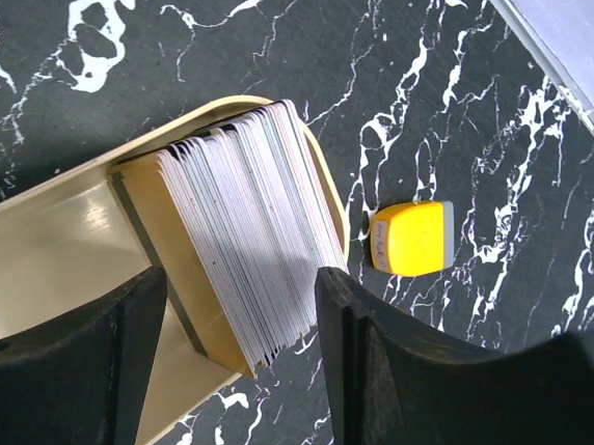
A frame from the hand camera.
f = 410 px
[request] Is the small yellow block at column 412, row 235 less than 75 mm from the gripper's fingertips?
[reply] no
